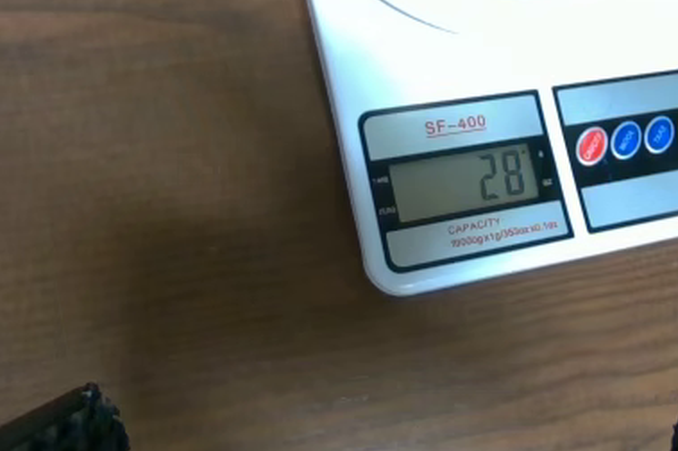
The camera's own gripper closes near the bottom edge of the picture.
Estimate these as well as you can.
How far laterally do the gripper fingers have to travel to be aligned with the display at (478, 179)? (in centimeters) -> About 2.7 centimeters right.
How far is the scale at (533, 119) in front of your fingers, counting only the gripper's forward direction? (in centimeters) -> It's 13.5 centimeters.
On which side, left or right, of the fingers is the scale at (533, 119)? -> For the scale at (533, 119), it's right.
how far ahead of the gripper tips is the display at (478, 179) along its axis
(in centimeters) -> 11.8 centimeters.
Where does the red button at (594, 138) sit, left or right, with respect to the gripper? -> Right, judging by the image.
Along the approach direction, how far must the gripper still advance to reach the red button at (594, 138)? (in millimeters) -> That'd be 135 millimeters.
